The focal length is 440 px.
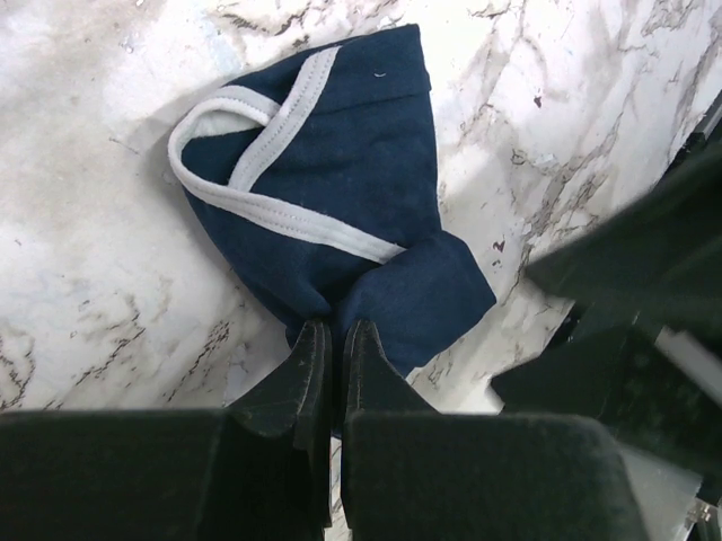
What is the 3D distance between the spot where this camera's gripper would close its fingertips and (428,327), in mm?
33

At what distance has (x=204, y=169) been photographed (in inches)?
5.32

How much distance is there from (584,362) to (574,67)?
0.169m

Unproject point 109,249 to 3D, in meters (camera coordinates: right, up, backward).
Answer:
(-0.073, 0.008, -0.125)

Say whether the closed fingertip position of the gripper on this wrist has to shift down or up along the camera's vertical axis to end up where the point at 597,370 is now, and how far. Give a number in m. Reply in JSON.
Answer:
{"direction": "down", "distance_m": 0.020}

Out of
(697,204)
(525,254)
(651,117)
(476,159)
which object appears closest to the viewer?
(697,204)

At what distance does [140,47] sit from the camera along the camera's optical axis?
120mm

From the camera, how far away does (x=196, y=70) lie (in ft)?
0.425

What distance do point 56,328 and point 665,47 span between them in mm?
392

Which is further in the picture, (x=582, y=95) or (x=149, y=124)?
(x=582, y=95)

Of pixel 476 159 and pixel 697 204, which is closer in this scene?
pixel 697 204

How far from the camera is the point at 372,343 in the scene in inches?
4.69

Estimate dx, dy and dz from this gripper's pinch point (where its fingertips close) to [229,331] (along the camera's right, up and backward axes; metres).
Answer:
(-0.040, 0.000, -0.003)

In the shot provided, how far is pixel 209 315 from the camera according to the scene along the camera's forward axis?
0.147m

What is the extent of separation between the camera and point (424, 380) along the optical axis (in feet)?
0.722

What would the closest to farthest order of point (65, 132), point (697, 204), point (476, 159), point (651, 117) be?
point (65, 132)
point (697, 204)
point (476, 159)
point (651, 117)

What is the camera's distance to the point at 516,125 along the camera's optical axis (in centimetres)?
22.5

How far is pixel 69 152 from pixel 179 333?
6.0 cm

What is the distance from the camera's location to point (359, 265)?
159 millimetres

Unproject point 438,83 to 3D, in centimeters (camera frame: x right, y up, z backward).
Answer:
(3.1, 8.2, -18.8)

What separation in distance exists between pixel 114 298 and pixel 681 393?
205 mm

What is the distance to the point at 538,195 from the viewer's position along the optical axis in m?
0.249

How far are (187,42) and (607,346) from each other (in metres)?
0.192

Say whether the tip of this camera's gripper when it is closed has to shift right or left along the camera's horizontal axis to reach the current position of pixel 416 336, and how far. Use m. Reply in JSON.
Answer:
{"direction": "right", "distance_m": 0.026}

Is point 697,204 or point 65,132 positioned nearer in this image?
point 65,132

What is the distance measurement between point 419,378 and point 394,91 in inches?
5.16

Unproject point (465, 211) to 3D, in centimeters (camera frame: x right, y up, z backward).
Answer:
(4.9, 3.1, -21.4)
